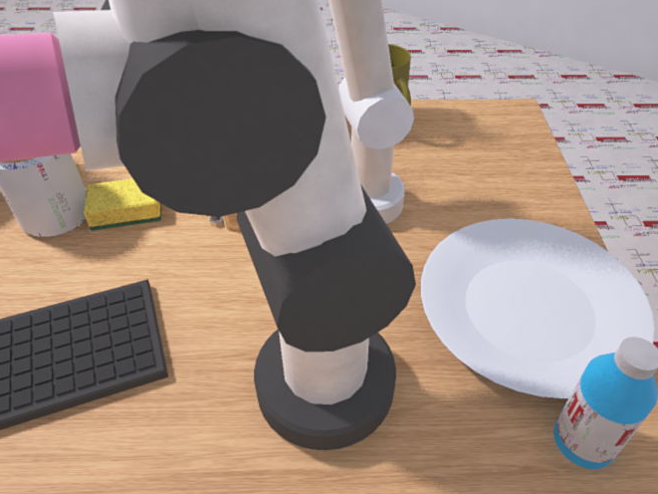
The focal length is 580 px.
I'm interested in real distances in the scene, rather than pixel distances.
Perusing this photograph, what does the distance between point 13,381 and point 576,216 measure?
26.62 inches

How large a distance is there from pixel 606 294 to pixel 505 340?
13.8 cm

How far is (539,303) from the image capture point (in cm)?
64.4

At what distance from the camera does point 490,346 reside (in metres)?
0.60

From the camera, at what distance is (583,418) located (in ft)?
1.57

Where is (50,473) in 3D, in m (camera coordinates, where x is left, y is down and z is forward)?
(0.247, 0.201, 0.525)

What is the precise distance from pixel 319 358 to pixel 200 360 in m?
0.18

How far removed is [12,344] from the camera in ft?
1.98

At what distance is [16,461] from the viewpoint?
533 mm

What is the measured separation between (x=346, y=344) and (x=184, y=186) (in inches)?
7.58

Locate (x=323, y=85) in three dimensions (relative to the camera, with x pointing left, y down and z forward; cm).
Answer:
(0.3, -8.6, 30.5)

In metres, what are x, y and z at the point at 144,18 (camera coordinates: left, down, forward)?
(0.082, -0.102, 0.257)

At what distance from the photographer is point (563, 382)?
0.56 meters

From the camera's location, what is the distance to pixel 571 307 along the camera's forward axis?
2.097ft

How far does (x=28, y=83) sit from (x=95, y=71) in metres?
0.03

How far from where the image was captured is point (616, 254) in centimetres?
191.6

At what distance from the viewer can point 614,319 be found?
620 millimetres

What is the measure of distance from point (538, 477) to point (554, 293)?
0.22 m
